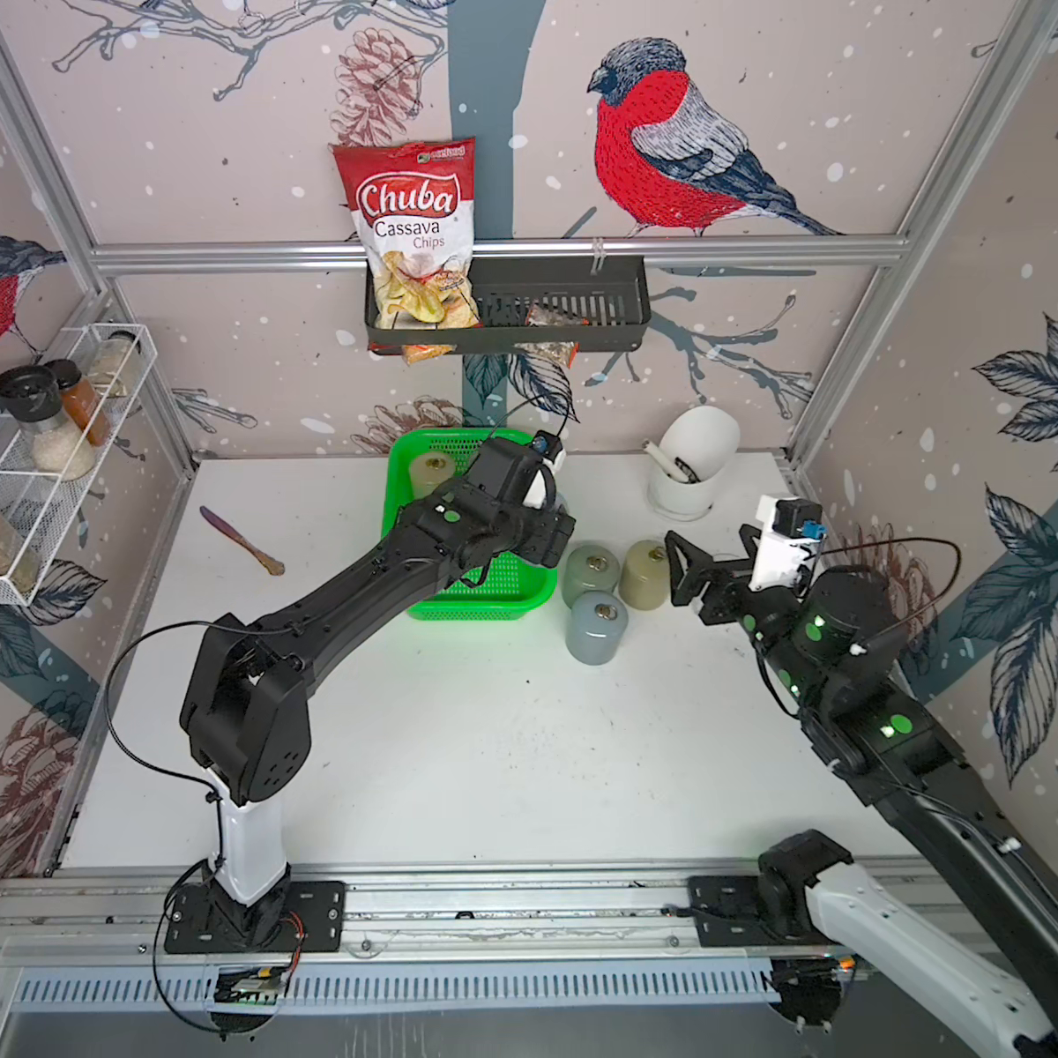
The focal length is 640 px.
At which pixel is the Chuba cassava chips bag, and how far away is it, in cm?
(417, 249), 85.1 cm
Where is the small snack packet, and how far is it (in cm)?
(543, 316), 92.5 cm
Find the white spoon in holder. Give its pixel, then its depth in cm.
(675, 472), 106.5 cm
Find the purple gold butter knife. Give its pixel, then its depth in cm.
(218, 523), 113.0 cm
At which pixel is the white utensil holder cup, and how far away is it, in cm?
(708, 437), 107.7 cm
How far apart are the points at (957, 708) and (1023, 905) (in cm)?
56.0
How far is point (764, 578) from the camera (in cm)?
60.0
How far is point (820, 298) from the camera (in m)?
1.050
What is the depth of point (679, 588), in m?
0.643
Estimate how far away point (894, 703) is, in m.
0.524
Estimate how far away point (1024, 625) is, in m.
0.782
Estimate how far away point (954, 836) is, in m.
0.458
